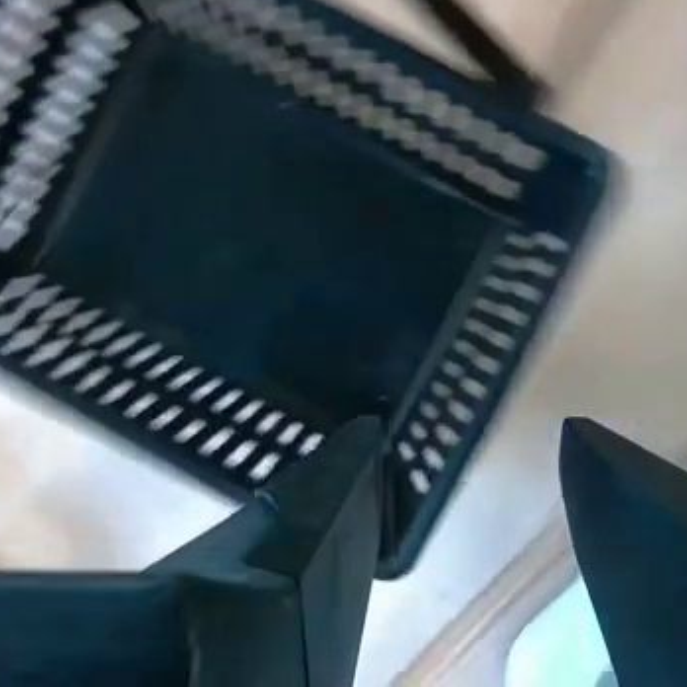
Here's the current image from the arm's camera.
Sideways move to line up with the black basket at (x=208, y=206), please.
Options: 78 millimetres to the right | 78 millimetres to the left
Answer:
78 millimetres to the left
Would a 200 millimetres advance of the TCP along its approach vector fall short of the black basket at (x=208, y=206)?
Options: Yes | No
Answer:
No
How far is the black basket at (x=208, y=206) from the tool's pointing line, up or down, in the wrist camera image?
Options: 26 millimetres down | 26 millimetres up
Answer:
26 millimetres up
